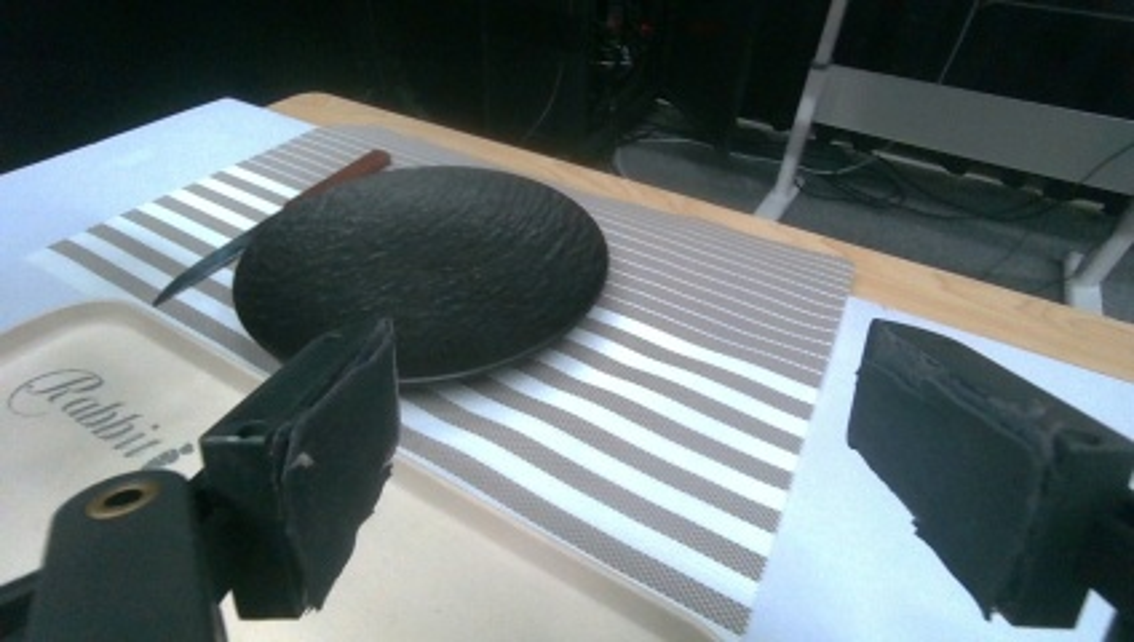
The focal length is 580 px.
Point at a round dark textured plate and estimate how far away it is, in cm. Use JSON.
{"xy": [456, 250], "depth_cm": 36.4}
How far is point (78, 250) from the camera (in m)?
0.36
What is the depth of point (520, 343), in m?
0.28
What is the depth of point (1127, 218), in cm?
127.3
